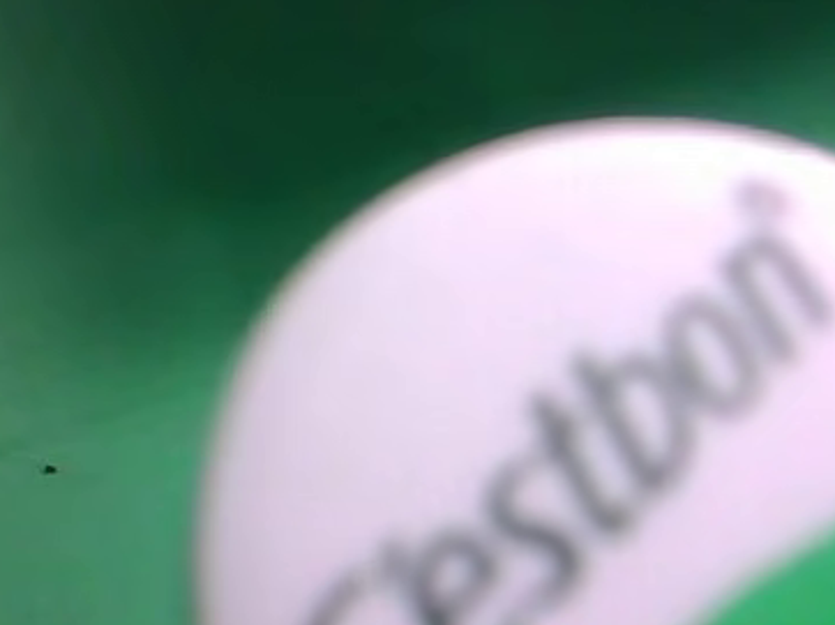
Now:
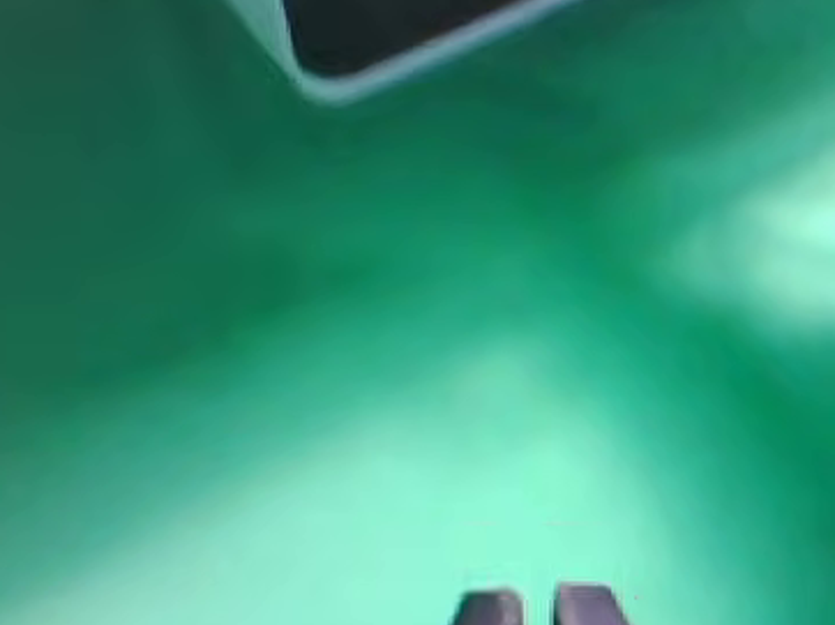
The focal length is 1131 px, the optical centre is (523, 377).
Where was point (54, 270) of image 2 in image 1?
[435, 3]
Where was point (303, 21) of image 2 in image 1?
out of view
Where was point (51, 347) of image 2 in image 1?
[426, 81]
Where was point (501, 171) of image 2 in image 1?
out of view
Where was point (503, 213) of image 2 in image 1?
out of view
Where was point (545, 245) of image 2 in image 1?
out of view
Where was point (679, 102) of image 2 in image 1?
out of view
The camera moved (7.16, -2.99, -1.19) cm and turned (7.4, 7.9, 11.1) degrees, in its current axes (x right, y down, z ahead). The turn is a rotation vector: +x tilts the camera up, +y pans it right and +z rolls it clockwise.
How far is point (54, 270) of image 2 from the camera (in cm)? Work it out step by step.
In image 1: (435, 3)
Lens distortion: small
Corrected for the turn = (435, 3) rotated by (-7.4, -7.9, -11.1) degrees = (225, 190)
Shift in x = 225 - 54 = 171 px
Pixels from centre = 225 - 523 = -298 px
Depth = (focal length * move right - pixels from centre * move ahead) / shift = (1131 * 7.16 - (-298) * (-1.19)) / 171 = (8097.96 - 354.62) / 171 = 7743.34 / 171 = 45.3 cm
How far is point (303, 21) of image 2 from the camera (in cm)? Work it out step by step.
In image 1: out of view, so can't triangulate
Estimated depth ≈ 47.4 cm
